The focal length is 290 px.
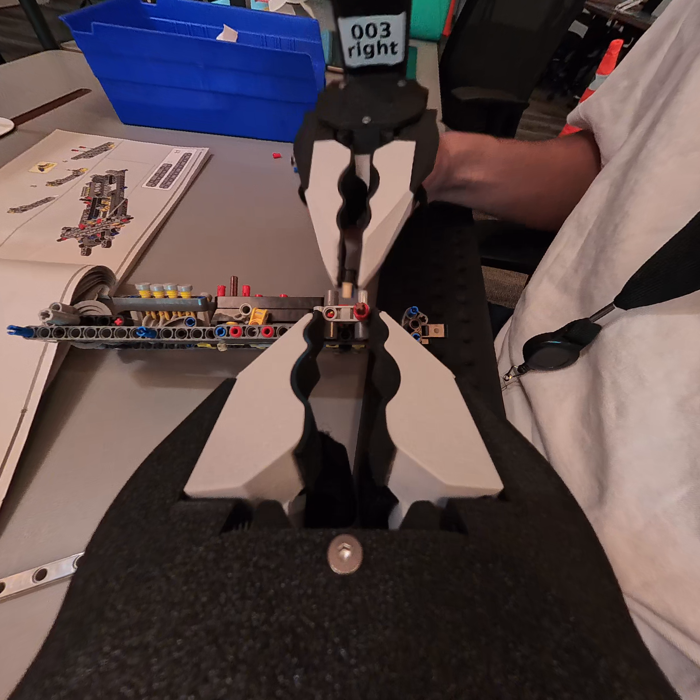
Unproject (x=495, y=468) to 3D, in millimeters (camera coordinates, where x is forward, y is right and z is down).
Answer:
(68, 34, 27)

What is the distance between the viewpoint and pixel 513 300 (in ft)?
4.17

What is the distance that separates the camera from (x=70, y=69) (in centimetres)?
50.9

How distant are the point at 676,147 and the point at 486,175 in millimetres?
137

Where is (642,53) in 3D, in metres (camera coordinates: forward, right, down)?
(0.238, 0.237, -0.240)

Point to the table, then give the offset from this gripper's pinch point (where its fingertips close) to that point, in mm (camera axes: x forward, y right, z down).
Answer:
(234, 227), offset (163, -124, -117)

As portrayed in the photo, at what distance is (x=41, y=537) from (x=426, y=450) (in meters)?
0.21

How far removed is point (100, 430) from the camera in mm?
186

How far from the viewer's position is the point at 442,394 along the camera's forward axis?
89 mm

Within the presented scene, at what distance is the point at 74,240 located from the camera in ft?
0.89

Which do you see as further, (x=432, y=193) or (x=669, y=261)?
(x=432, y=193)

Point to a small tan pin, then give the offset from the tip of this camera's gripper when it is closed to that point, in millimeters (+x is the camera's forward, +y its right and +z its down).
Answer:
(346, 291), offset (2, -2, -17)

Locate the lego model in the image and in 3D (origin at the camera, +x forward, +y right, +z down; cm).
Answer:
[182, 322], at (16.9, -9.7, -1.6)

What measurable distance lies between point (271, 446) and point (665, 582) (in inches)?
8.18

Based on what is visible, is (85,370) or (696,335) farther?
(85,370)

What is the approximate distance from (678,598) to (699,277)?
0.15 metres

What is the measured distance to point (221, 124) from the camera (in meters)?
0.42

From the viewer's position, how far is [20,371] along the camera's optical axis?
187mm

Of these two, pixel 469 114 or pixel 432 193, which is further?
pixel 469 114

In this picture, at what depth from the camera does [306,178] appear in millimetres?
181
